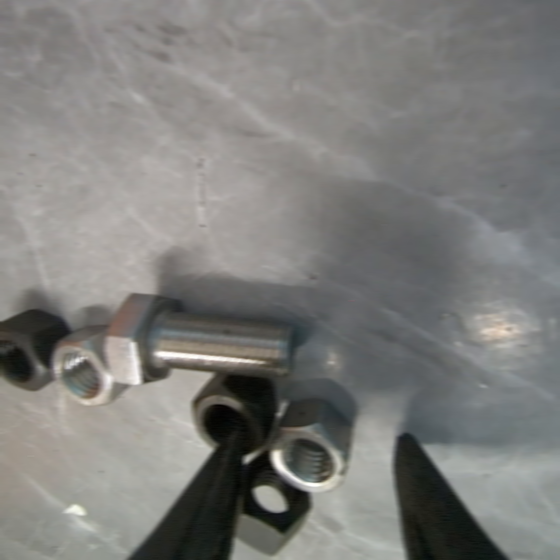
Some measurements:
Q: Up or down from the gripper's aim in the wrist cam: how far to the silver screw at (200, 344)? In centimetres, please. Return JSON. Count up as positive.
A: {"up_cm": 3.1}
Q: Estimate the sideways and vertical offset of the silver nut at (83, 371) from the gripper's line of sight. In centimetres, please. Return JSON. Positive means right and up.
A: {"right_cm": -8.3, "up_cm": 0.7}
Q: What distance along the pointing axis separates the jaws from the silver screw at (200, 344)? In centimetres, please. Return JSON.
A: {"answer_cm": 0.9}
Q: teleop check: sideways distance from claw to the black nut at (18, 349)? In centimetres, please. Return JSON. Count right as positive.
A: {"right_cm": -10.8}
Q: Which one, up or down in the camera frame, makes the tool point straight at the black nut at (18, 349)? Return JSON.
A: {"answer": "up"}
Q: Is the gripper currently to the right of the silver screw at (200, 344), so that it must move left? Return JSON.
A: {"answer": true}
